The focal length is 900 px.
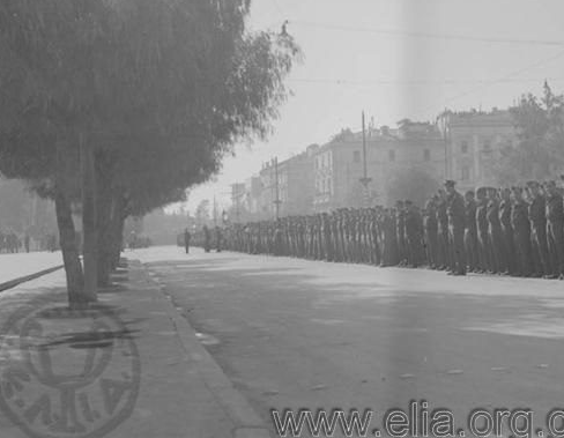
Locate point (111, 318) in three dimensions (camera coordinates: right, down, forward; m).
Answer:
(-2.45, 1.43, 13.02)

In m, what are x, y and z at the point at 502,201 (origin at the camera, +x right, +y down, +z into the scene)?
(5.02, -0.40, 20.47)

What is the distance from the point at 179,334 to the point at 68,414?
14.1ft

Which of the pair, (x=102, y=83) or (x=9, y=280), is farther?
(x=9, y=280)

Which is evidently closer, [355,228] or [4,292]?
[4,292]

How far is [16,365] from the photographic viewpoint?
8416 mm

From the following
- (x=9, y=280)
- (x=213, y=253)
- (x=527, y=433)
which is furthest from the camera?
(x=213, y=253)

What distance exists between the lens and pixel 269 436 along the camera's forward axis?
533 cm

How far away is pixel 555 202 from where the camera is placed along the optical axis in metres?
18.4

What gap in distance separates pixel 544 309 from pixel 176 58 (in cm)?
607

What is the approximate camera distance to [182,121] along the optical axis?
1419 cm

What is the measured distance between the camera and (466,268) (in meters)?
22.9

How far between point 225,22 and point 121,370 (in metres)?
6.76

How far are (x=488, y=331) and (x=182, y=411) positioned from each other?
16.4 feet

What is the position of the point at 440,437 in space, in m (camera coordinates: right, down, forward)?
(0.96, 1.32, 5.43)

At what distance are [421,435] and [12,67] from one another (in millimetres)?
6751

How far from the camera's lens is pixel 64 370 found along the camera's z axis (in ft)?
26.4

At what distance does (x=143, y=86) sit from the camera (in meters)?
11.8

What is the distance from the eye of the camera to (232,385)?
23.6 feet

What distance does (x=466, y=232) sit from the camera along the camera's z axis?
873 inches

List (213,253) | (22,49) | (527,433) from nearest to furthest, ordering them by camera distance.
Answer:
(527,433) < (22,49) < (213,253)

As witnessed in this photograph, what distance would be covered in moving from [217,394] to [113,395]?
0.81m

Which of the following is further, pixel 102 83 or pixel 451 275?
pixel 451 275
